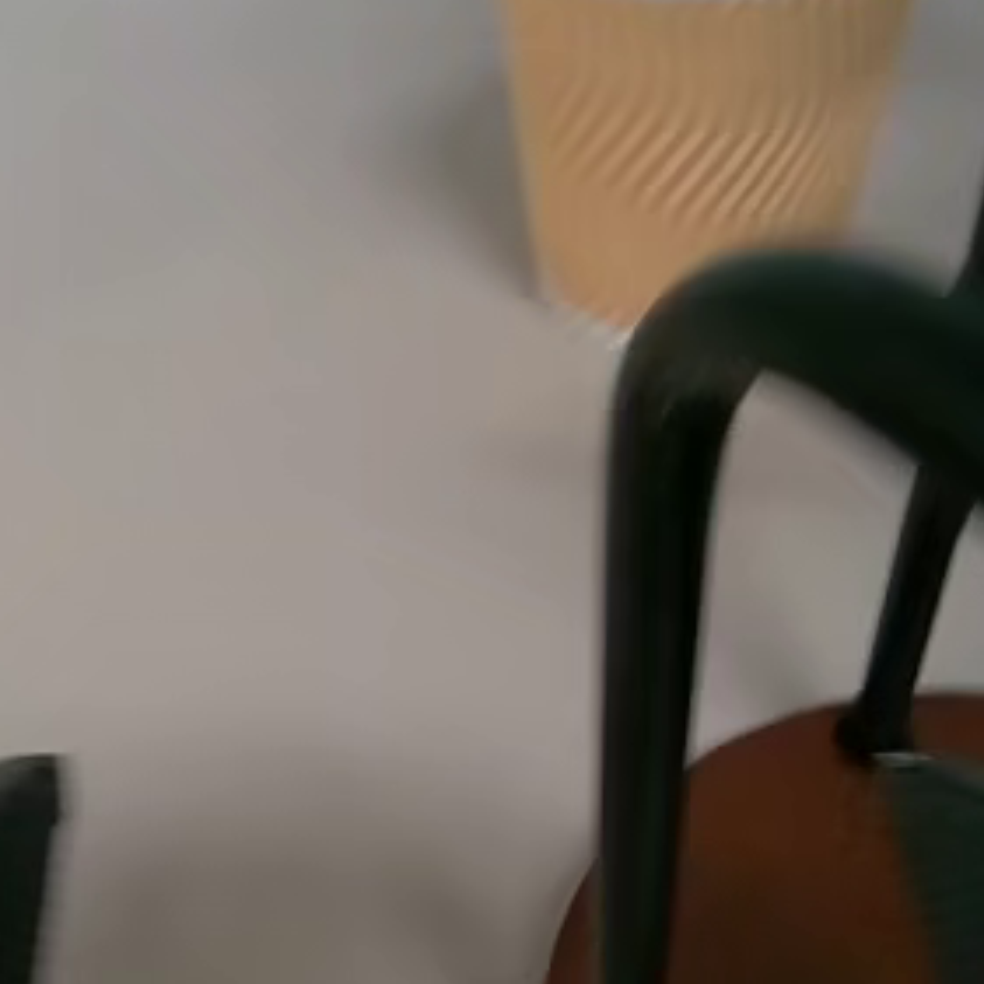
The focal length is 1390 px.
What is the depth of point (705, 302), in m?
0.067
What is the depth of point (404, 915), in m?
0.179
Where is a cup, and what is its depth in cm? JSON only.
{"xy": [702, 5], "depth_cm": 19.3}
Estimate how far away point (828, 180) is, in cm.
22.4
